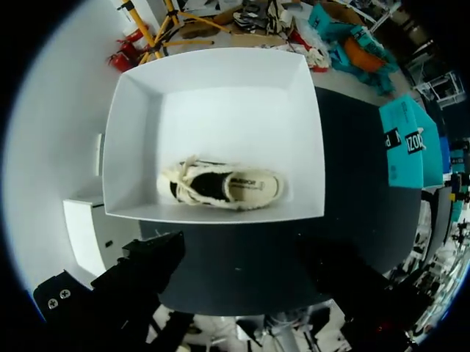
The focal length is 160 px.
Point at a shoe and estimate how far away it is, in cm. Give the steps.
Position in the image: (196, 182)
Opposite edges: (216, 206), (224, 163)
Size in the image = √((224 − 216)² + (206 − 163)²) = 44 px
Actual size ≈ 7.4 cm
Distance = focal length × actual size / size in the image = 160 × 7.4 / 44 = 26.9 cm
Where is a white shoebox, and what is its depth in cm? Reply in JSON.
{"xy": [240, 105], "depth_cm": 34.1}
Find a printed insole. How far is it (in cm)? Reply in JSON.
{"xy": [248, 186], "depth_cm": 31.9}
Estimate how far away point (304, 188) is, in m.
0.277
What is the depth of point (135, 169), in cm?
31.2
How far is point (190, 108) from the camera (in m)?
0.341
